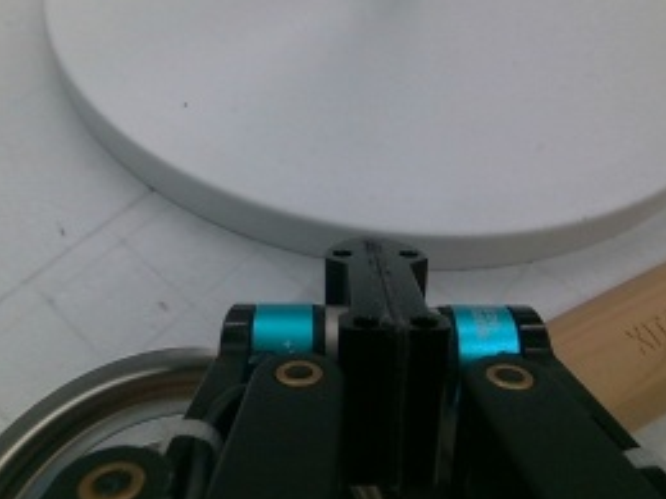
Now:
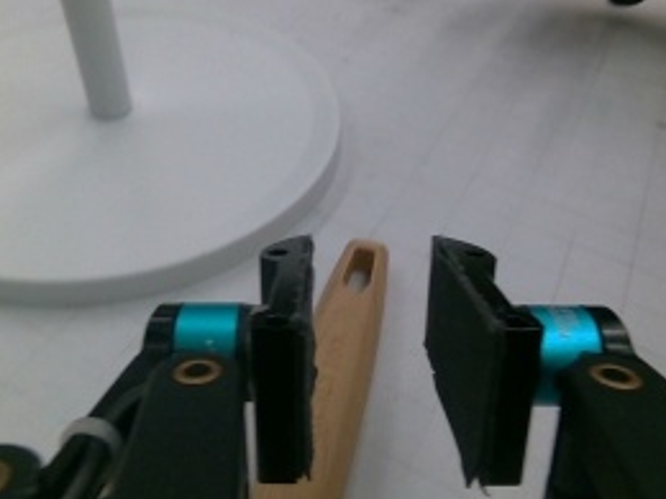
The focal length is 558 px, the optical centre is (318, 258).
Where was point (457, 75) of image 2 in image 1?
out of view
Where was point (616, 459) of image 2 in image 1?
on the gripper
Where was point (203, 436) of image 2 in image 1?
on the gripper
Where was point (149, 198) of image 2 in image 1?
[474, 108]
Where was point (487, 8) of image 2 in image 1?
out of view
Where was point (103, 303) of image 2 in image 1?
hidden
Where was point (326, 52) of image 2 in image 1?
out of view
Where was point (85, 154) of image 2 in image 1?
[369, 26]
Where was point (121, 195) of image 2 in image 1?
[431, 98]
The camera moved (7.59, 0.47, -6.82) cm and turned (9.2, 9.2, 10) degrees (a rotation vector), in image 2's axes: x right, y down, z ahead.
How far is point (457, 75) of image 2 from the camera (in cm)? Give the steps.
Same point in image 1: out of view, so can't triangulate
Estimated depth ≈ 31.3 cm
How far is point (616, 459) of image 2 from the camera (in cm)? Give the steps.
Same point in image 1: it moves with the camera, so can't triangulate
Estimated depth ≈ 5.8 cm
